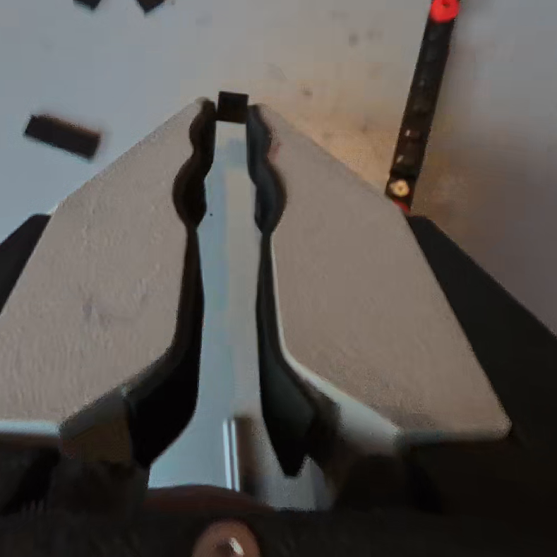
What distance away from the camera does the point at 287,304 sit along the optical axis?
0.269 ft

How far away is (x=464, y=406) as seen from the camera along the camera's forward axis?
7.3cm

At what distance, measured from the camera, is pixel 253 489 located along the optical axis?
0.163 m

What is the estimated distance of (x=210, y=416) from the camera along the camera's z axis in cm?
16.5

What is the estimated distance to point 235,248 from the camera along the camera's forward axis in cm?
16.6

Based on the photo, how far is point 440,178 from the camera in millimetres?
164

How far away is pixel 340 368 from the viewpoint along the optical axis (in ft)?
0.246
